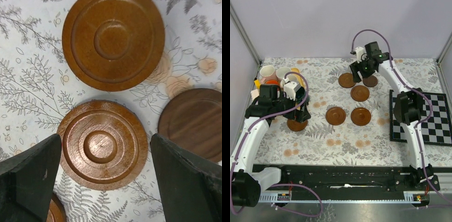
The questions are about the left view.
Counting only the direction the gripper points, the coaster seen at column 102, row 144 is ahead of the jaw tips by 4 cm.
